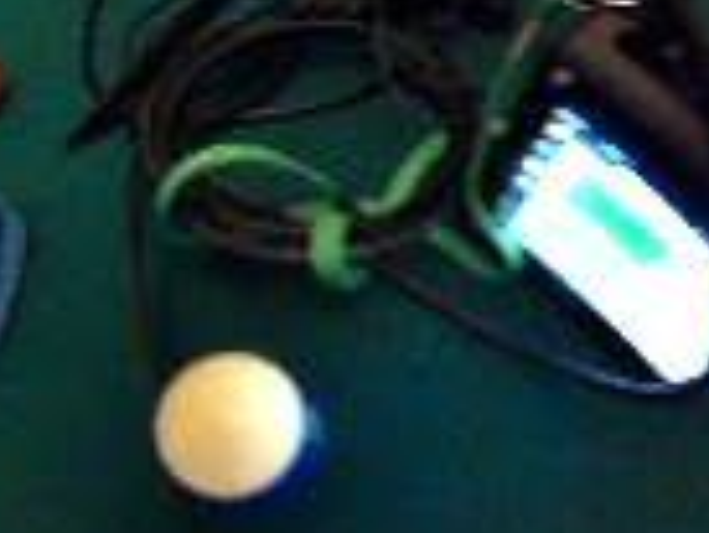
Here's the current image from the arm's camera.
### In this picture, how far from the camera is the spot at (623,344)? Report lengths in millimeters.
164

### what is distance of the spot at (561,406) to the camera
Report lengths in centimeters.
16.8

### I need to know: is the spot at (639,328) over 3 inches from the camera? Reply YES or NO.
YES

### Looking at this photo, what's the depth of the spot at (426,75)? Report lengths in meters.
0.224

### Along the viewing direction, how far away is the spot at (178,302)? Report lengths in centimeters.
19.2

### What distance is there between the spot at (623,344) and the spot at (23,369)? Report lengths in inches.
11.8

